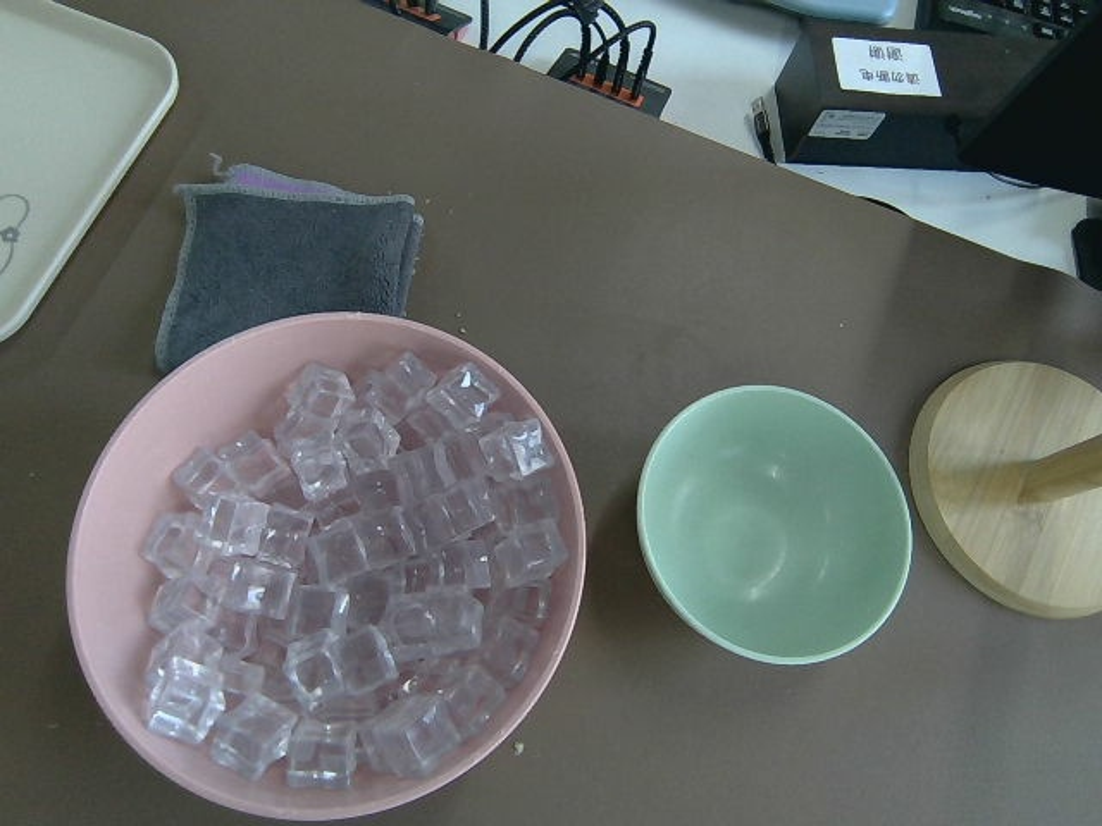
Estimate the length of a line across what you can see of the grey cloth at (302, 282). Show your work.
True span ≈ 12.5 cm
Opposite edges: (176, 276), (406, 288)
Span in pixels = sqrt((406 - 176)^2 + (288 - 276)^2) = 230 px
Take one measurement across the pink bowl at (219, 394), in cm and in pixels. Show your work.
True span ≈ 19.6 cm
Opposite edges: (68, 567), (582, 567)
Span in pixels = 582 - 68 = 514 px
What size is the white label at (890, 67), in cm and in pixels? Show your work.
True span ≈ 8.0 cm
Opposite edges: (835, 64), (935, 71)
Span in pixels = sqrt((935 - 835)^2 + (71 - 64)^2) = 100 px
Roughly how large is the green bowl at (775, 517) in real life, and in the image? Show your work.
True span ≈ 13.2 cm
Opposite edges: (773, 388), (773, 661)
Span in pixels = 661 - 388 = 273 px
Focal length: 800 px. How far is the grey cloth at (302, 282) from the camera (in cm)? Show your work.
Depth = focal length * true span / span in pixels = 800 * 12.5 / 230 = 43.5 cm
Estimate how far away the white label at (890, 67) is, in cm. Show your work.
Depth = focal length * true span / span in pixels = 800 * 8.0 / 100 = 64.0 cm
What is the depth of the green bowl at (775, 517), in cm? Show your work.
Depth = focal length * true span / span in pixels = 800 * 13.2 / 273 = 38.7 cm
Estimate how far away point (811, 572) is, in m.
0.41
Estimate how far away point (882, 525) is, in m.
0.39
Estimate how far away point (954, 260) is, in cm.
50.8
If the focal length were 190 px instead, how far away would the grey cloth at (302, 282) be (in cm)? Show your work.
Depth = focal length * true span / span in pixels = 190 * 12.5 / 230 = 10.3 cm
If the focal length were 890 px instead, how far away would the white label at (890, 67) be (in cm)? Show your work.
Depth = focal length * true span / span in pixels = 890 * 8.0 / 100 = 71.2 cm
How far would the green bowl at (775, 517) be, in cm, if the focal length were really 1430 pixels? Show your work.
Depth = focal length * true span / span in pixels = 1430 * 13.2 / 273 = 69.1 cm
